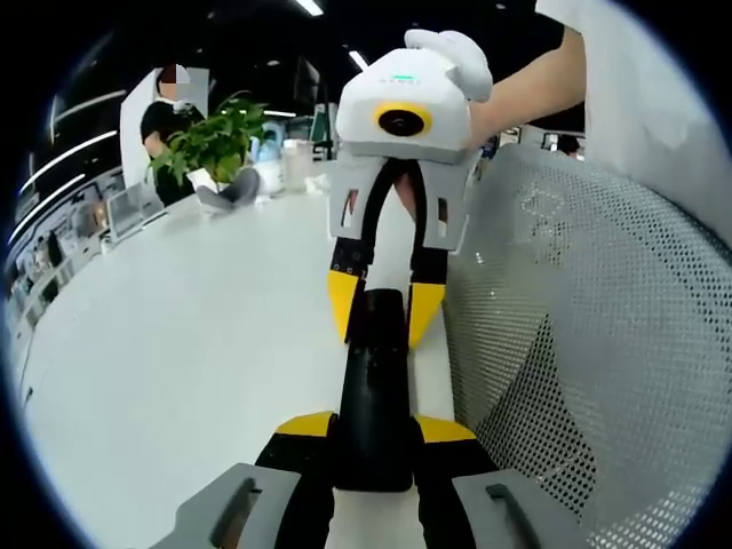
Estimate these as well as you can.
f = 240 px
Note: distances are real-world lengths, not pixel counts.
Between the spot at pixel column 412, row 332 and the spot at pixel column 211, row 341, the distance is 16.6 cm.
Between the spot at pixel column 301, row 422 and the spot at pixel column 302, row 120, the distance is 656.2 cm.
Between the spot at pixel column 358, row 269 and the spot at pixel column 217, row 391, the distance is 13.1 cm.
Comparing how far the spot at pixel column 301, row 422 and the spot at pixel column 302, row 120 are from the camera, the nearer is the spot at pixel column 301, row 422.
The depth of the spot at pixel column 217, row 391 is 13.2 cm.
The spot at pixel column 358, row 269 and the spot at pixel column 189, row 295 differ in depth, and the closer of them is the spot at pixel column 358, row 269.
The depth of the spot at pixel column 211, row 341 is 16.8 cm.
